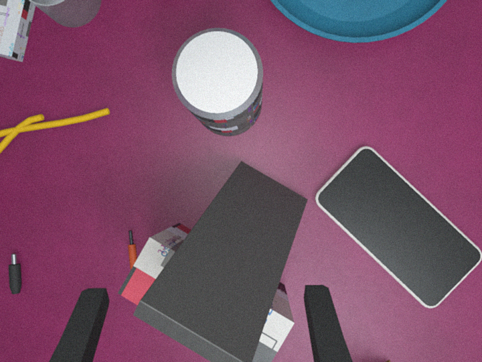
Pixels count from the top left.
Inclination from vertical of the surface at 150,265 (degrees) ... 90 degrees
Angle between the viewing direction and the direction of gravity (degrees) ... 2 degrees
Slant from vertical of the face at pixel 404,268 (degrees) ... 90 degrees
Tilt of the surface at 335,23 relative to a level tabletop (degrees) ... 24 degrees
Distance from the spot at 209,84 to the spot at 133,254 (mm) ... 201 mm
